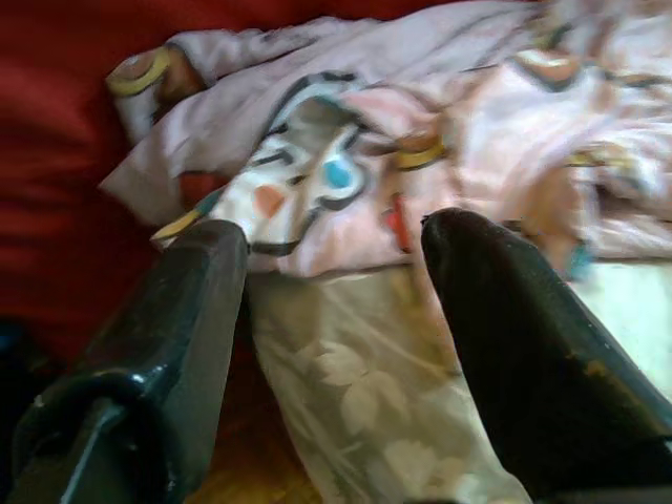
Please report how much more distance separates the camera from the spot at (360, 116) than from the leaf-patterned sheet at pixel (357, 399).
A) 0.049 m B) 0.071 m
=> B
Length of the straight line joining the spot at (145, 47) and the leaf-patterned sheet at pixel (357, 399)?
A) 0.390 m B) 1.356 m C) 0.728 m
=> A
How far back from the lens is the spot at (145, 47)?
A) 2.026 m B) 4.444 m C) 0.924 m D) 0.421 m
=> D
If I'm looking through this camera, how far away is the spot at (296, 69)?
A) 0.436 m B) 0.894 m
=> A
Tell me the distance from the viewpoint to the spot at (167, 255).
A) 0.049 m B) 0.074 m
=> B
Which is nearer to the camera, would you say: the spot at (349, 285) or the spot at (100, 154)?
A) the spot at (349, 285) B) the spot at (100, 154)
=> A
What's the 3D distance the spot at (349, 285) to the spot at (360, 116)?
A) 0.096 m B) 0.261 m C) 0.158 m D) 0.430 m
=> C
